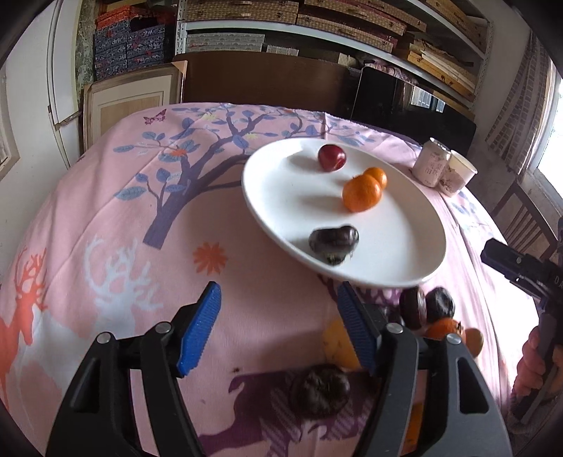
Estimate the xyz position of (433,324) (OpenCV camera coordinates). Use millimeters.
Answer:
(140, 84, 144)

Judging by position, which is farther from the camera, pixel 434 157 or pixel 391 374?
pixel 434 157

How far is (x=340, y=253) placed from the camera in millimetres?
174

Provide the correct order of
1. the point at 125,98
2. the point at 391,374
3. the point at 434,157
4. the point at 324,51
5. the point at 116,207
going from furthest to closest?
the point at 324,51 → the point at 125,98 → the point at 434,157 → the point at 116,207 → the point at 391,374

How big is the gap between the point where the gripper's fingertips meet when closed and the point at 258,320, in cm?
4.2

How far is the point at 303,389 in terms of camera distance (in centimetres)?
10.5

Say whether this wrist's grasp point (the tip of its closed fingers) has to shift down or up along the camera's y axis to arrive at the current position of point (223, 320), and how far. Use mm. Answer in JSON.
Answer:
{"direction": "down", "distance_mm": 32}

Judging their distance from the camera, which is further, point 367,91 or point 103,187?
point 367,91

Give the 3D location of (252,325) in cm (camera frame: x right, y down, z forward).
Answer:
(-1.9, 7.0, 15.0)

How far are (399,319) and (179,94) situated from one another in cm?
113.5

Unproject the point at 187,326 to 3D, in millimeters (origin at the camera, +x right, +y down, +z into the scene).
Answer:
(-36, 38, 75)

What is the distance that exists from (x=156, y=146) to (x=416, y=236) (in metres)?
0.408

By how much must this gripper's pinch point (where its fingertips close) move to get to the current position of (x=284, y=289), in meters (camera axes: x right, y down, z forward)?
(0.005, 0.013, 0.044)

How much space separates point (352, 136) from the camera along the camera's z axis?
428 millimetres

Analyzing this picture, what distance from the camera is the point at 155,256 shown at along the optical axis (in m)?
0.173

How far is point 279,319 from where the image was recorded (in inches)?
6.15

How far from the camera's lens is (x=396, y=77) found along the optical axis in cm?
76.4

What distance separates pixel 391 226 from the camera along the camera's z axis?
9.62 inches

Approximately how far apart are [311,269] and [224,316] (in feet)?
0.282

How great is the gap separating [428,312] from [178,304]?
8.79 inches

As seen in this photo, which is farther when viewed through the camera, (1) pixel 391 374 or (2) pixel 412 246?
(2) pixel 412 246

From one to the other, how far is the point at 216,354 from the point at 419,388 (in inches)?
6.86

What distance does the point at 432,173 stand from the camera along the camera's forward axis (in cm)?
33.2

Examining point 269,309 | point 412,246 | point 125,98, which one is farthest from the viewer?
point 125,98

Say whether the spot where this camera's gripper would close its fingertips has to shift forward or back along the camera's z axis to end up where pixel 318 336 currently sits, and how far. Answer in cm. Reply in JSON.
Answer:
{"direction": "forward", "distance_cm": 2.0}

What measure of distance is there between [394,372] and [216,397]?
0.391ft

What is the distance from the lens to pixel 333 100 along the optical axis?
0.942m
